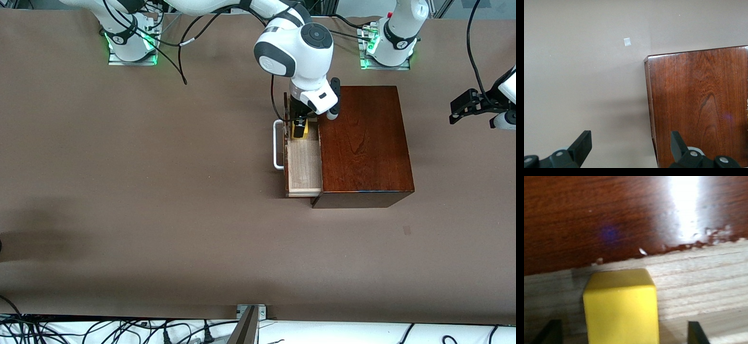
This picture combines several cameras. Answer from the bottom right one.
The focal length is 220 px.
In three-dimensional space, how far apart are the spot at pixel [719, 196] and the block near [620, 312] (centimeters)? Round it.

10 centimeters.

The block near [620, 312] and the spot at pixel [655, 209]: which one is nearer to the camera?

The spot at pixel [655, 209].

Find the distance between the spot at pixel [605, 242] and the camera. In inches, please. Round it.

4 inches.

